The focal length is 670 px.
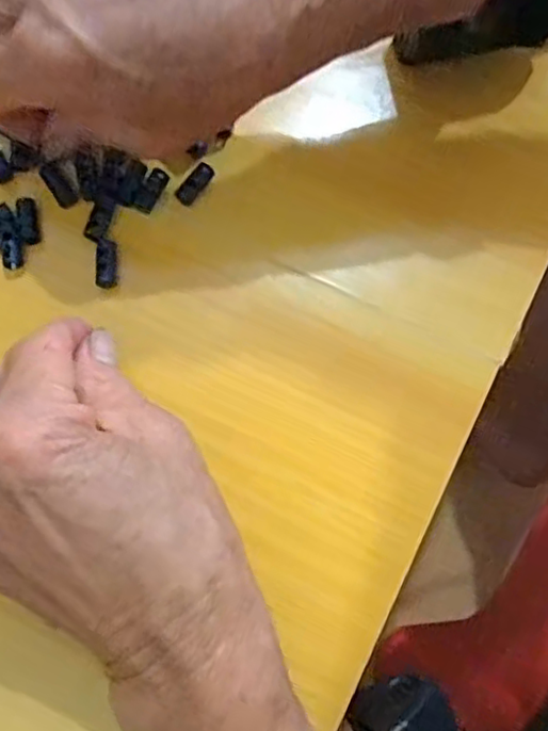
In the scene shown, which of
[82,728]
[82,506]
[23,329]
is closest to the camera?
[82,506]

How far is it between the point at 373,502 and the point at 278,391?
0.055 metres

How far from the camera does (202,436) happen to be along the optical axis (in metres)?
0.257

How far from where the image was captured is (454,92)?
0.995ft

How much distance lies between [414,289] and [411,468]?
2.83 inches

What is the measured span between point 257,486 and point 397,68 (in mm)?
189

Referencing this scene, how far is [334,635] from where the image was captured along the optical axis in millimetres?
236

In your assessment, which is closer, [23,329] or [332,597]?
[332,597]

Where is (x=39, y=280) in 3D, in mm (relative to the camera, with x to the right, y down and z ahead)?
(-95, -34, 273)

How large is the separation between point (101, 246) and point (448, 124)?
156mm

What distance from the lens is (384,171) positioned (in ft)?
0.957

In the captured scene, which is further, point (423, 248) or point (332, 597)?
point (423, 248)

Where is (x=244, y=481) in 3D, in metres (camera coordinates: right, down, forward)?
(-0.011, 0.044, 0.252)

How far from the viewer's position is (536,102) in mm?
301

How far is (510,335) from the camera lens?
27.0 centimetres

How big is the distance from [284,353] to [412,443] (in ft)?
0.198

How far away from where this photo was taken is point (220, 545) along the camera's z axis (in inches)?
7.42

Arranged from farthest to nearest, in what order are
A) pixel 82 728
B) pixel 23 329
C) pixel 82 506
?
pixel 23 329, pixel 82 728, pixel 82 506

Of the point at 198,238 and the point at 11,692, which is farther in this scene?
the point at 198,238

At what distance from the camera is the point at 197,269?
276 millimetres

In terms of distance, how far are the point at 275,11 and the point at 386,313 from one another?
0.115 meters

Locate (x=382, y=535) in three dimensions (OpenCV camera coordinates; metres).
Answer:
(0.040, 0.063, 0.247)

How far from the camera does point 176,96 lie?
22.4 cm
